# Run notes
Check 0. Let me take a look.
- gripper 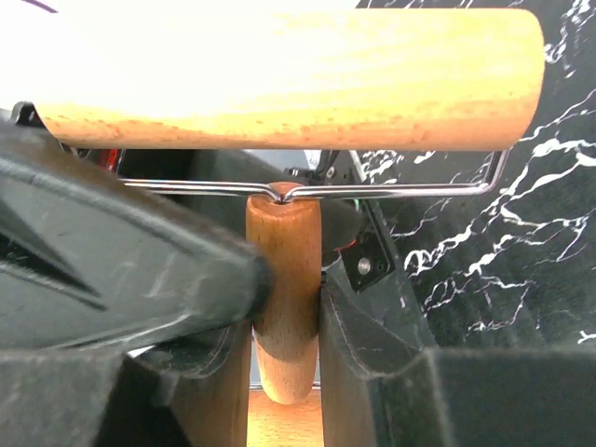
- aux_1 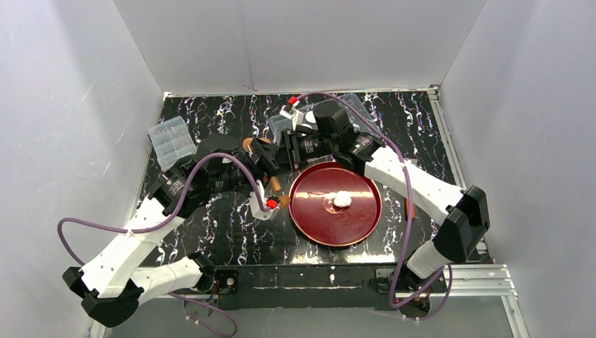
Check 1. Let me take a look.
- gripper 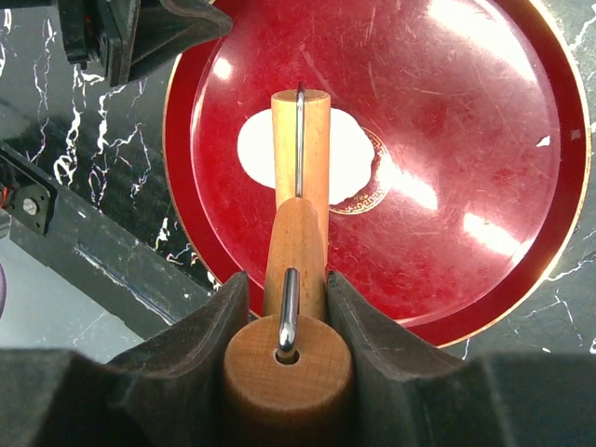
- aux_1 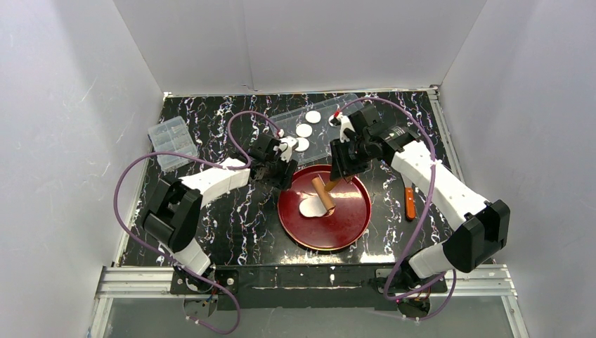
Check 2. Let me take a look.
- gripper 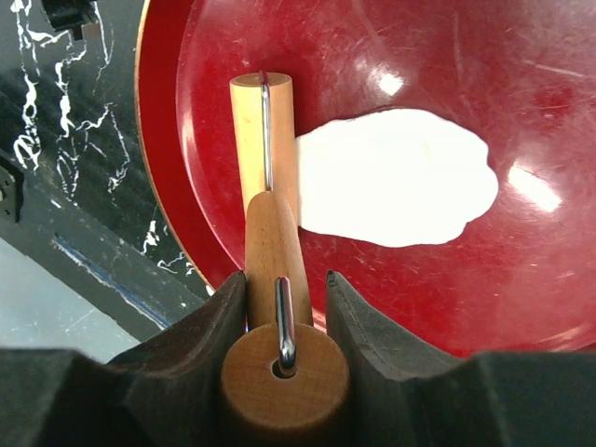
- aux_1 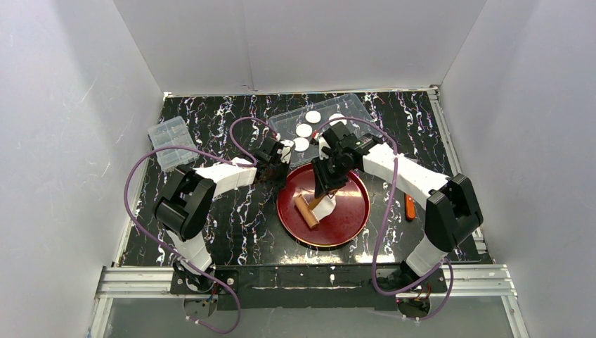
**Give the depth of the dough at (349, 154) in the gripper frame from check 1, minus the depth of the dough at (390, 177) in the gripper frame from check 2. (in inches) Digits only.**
3.5

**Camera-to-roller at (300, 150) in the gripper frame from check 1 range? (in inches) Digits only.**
7.9

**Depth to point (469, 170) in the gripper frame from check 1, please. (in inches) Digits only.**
11.0

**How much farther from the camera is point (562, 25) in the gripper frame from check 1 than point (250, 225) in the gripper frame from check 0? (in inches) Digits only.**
4.7

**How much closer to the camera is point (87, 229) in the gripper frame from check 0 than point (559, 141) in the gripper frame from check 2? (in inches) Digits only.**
3.9

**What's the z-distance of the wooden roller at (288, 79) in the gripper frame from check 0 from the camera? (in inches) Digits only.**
3.4

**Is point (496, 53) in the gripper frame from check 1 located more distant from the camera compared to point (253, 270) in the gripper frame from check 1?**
No

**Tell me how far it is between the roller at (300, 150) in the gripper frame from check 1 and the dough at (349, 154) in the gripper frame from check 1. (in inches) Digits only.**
4.3

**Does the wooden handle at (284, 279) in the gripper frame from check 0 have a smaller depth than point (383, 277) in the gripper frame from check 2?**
Yes

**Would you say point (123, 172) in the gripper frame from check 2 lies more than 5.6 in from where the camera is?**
Yes

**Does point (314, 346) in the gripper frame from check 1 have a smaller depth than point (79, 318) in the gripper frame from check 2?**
Yes

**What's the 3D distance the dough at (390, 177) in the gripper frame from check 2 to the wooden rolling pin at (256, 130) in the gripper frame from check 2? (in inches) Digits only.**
2.9

